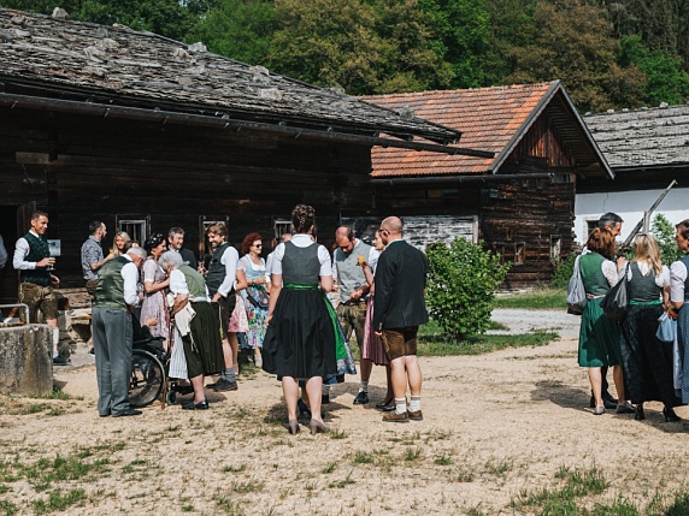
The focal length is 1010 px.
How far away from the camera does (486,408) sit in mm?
9717

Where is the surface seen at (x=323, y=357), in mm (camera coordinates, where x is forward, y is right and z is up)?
(8696, -181, -858)

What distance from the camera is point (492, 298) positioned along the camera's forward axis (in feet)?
52.2

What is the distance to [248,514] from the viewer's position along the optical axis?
620 cm

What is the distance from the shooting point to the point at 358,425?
29.5 feet

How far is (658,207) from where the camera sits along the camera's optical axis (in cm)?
3330

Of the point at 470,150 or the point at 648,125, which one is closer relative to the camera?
the point at 470,150

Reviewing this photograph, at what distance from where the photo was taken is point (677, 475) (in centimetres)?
703

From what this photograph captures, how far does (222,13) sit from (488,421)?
56.0m

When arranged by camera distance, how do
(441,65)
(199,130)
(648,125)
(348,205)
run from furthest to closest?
(441,65) → (648,125) → (348,205) → (199,130)

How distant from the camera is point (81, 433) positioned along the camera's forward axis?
8.74 m

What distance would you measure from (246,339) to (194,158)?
18.4 feet

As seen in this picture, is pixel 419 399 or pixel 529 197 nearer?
pixel 419 399

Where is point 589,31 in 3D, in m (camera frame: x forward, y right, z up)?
(56.11, 13.73, 12.68)

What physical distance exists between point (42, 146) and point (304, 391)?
24.4ft

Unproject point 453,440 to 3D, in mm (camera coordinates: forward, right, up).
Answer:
(8144, 877, -1471)

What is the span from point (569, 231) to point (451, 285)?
16.2 meters

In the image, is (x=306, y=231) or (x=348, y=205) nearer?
(x=306, y=231)

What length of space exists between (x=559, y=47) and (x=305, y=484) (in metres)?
51.9

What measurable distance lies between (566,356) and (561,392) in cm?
319

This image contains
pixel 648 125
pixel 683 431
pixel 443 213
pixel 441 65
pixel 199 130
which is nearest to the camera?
pixel 683 431

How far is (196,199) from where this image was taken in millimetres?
16931

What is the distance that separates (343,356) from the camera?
32.4 feet
